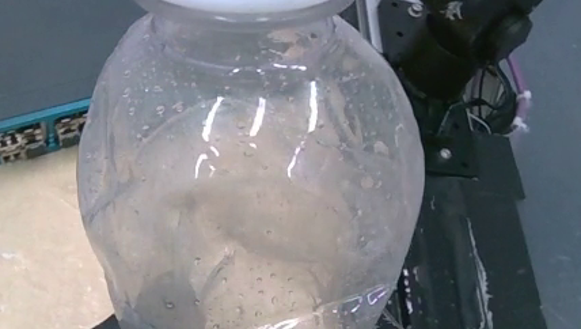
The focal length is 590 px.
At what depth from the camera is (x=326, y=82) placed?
8.1cm

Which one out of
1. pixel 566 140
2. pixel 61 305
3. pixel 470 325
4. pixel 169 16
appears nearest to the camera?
pixel 169 16

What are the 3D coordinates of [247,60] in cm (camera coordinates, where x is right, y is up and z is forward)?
(-0.6, 1.3, 7.7)

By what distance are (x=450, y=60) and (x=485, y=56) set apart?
0.107ft

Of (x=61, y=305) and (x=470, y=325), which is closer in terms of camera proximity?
(x=61, y=305)

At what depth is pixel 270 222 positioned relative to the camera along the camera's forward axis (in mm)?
79

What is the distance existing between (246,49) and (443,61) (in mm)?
428

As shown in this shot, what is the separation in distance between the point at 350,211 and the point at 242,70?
25 millimetres

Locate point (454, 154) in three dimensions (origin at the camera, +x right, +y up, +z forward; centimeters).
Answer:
(13.8, 0.8, 49.4)

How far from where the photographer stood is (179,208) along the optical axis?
3.11 inches

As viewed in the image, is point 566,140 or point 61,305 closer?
point 61,305

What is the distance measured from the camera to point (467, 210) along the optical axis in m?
0.472

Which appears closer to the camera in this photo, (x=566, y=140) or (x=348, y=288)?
(x=348, y=288)

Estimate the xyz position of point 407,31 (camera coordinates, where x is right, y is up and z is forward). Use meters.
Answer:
(0.110, 0.124, 0.557)

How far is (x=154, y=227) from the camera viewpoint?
0.081m

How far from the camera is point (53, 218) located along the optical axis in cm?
37.3

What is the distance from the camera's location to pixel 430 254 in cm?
44.0

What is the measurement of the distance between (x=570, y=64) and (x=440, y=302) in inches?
13.79

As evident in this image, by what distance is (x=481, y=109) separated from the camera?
533 mm

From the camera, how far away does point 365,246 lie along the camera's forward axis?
0.086 metres

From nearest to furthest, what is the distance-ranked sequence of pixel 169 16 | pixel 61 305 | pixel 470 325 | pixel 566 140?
pixel 169 16, pixel 61 305, pixel 470 325, pixel 566 140

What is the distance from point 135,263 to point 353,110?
3.9 centimetres
